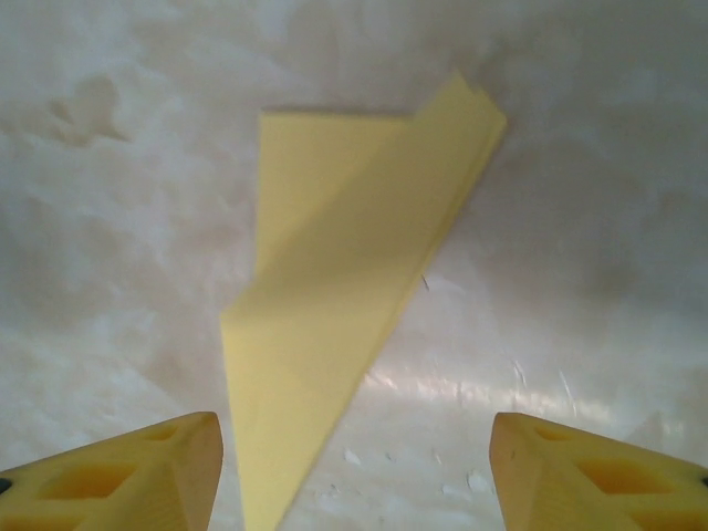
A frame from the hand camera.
vertical offset of the paper at column 362, row 194 from the tool axis in the gripper's frame? (in centimetres) Tell me briefly.
Answer: Just 3.2 centimetres up.
Distance the end effector must still advance to come level with the paper at column 362, row 194? (in centimetres) Tell me briefly.
Answer: 7.3 centimetres or so.
